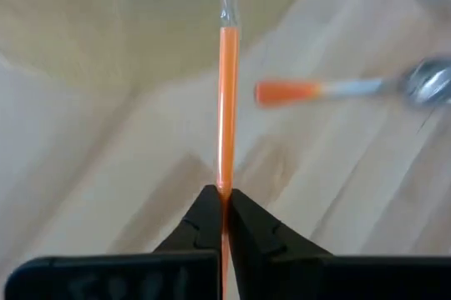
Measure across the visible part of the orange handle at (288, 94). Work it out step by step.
Actual span ≈ 1.9 cm
Opposite edges: (288, 81), (288, 103)
Span in pixels = 103 - 81 = 22 px
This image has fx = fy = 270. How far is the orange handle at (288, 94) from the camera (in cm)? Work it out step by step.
Depth = focal length * actual span / span in pixels = 270 * 1.9 / 22 = 23.3 cm
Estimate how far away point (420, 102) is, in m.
0.25
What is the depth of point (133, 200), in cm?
20.7
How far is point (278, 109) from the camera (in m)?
0.23
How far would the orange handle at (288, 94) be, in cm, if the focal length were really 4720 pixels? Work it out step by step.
Depth = focal length * actual span / span in pixels = 4720 * 1.9 / 22 = 407.6 cm
